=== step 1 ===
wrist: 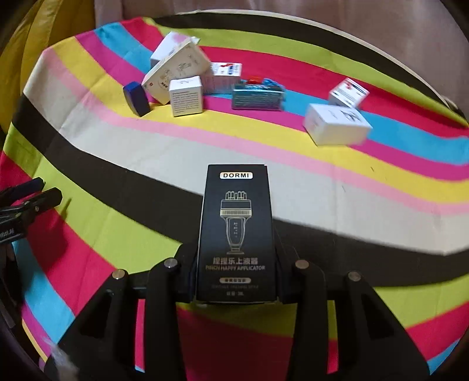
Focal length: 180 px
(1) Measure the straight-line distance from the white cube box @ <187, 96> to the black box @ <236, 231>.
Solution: 16.7 cm
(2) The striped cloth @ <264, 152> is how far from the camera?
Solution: 15.2 cm
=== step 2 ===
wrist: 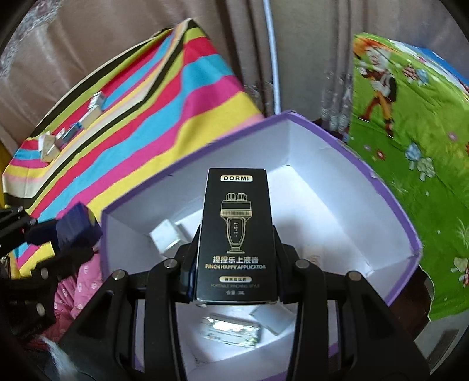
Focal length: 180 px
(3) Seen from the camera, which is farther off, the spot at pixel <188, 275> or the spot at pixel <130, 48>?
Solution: The spot at pixel <130, 48>
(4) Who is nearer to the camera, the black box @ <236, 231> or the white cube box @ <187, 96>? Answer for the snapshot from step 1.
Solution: The black box
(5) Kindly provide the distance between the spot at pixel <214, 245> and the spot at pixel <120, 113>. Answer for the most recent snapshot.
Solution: 45.6 cm
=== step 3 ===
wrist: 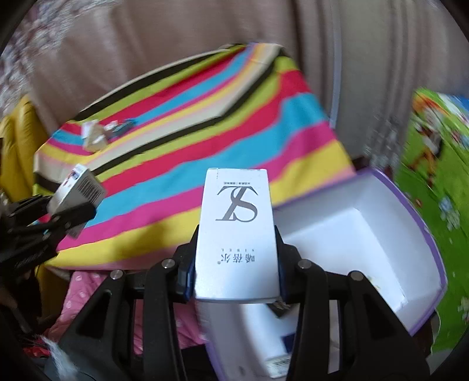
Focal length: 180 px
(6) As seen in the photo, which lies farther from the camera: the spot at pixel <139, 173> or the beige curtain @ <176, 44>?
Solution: The beige curtain @ <176, 44>
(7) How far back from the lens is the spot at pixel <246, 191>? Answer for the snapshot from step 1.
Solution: 9.9 cm
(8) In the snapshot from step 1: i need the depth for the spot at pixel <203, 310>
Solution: 8.4 cm
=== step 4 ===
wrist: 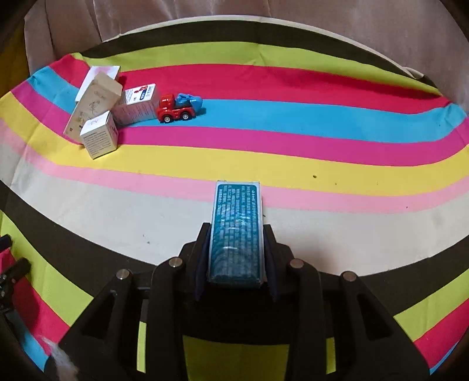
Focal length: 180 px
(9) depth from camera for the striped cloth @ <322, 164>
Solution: 17.3 cm
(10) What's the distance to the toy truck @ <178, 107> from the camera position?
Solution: 21.6 cm
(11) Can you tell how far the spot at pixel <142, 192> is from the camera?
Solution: 14.9 cm
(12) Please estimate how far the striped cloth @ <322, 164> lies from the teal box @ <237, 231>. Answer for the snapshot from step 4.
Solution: 12.4 cm
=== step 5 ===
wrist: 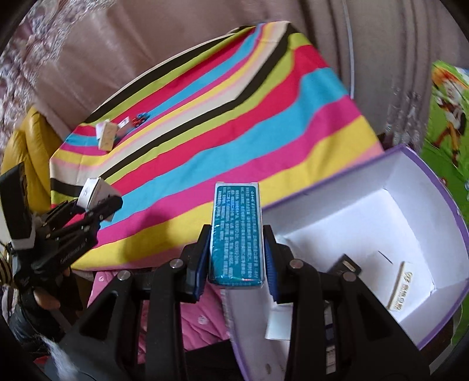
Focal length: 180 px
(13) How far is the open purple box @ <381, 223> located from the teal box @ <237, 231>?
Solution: 27.4 cm
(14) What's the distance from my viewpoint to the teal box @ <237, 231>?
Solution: 10.3 cm
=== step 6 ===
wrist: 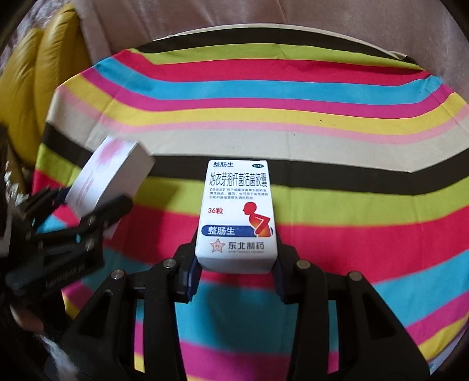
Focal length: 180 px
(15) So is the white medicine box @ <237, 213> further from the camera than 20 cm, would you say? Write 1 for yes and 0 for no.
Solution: 0
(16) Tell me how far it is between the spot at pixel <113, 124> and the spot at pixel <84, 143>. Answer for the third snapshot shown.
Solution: 13.0 cm
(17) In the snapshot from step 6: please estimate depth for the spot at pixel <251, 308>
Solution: 13.7 cm
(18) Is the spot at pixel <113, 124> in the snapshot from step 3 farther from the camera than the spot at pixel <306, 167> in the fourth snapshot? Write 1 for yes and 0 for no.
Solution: 1
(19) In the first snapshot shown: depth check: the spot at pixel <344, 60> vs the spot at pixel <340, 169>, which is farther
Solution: The spot at pixel <344, 60>
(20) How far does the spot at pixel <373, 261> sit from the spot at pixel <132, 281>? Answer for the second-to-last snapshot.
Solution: 30.2 cm
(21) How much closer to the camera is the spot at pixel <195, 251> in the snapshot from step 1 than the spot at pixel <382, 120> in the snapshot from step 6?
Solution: 17.5 cm
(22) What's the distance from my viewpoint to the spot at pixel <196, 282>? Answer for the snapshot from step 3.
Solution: 7.6 cm
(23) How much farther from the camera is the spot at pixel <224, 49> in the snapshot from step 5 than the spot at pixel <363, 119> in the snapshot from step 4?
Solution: 28.9 cm
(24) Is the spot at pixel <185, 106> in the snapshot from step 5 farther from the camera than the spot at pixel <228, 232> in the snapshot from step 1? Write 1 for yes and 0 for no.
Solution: 1
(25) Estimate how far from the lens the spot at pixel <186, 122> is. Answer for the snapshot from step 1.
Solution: 17.9 cm
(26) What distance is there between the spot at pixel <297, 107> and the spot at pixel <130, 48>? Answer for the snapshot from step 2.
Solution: 81.7 cm
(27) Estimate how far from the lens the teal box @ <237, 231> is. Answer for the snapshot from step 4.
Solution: 10.2 cm
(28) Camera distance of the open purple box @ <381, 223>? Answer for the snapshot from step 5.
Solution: 22.3 cm
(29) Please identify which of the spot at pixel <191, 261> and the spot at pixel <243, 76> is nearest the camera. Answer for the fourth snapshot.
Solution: The spot at pixel <191, 261>
